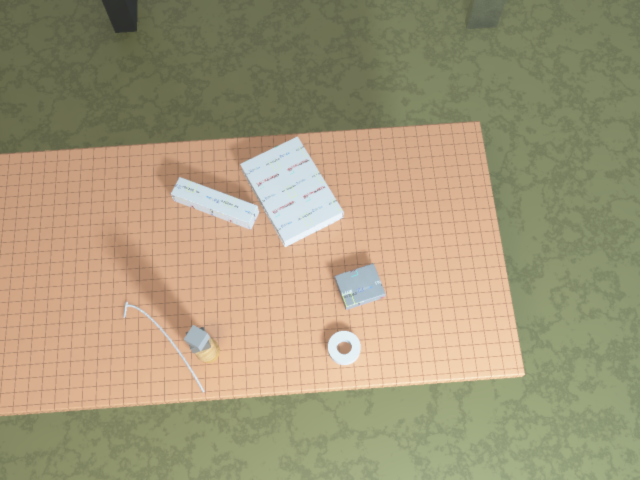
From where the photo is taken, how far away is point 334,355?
151.9 centimetres

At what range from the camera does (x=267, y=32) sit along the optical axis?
2.901 metres

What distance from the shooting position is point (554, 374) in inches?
94.03

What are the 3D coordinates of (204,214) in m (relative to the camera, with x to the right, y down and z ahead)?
(-0.261, -0.058, 1.661)

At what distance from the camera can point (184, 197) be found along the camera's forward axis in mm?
1634

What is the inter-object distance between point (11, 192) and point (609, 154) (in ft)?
6.699

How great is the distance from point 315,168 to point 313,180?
31 mm

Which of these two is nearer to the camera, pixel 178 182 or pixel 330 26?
pixel 178 182

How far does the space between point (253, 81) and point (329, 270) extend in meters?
1.411

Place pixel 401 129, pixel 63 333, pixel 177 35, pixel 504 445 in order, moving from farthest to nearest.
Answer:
1. pixel 177 35
2. pixel 504 445
3. pixel 401 129
4. pixel 63 333

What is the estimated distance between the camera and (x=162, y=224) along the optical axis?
1.653 meters

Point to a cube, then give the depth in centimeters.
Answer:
[196, 338], 138.5 centimeters

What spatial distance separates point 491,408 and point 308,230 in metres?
1.084

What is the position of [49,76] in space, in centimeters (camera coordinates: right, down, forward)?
(-104.4, -63.1, 283.3)

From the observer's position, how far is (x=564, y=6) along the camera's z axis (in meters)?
2.936

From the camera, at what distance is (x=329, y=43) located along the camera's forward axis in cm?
287.9

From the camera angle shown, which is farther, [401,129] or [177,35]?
[177,35]

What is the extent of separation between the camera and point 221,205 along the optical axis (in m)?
1.626
